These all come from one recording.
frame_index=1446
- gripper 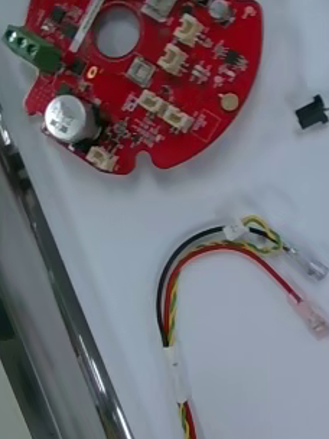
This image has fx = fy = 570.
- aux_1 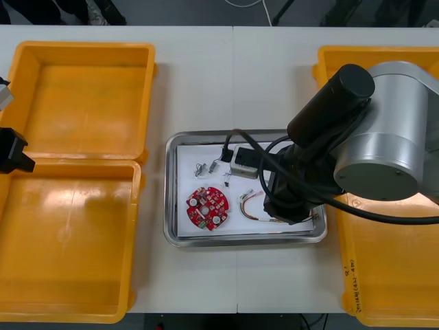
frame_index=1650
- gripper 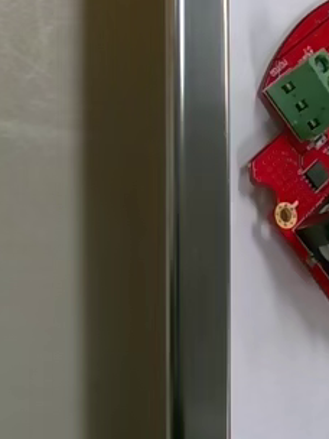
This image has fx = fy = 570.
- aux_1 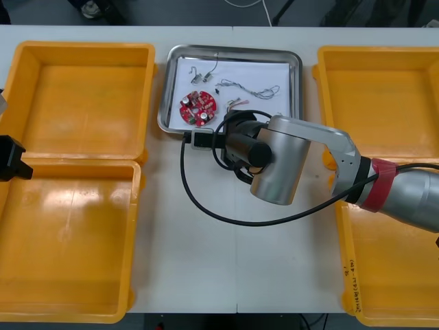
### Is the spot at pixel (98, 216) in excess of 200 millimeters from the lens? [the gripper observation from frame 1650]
No

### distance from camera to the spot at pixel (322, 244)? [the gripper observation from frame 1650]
144 millimeters or so.

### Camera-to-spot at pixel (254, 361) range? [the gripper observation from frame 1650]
Approximately 142 millimeters.

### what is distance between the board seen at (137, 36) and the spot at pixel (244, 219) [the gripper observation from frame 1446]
Looks like 78 millimeters.

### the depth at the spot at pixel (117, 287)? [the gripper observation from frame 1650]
The camera is 118 millimeters from the spot at pixel (117, 287).

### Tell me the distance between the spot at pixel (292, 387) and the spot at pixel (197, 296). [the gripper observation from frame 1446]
That's roughly 52 millimeters.

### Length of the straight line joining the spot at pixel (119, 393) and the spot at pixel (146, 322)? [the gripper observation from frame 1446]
Close to 33 millimeters.

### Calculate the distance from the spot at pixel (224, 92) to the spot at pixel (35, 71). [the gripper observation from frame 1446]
I'd say 75 millimeters.

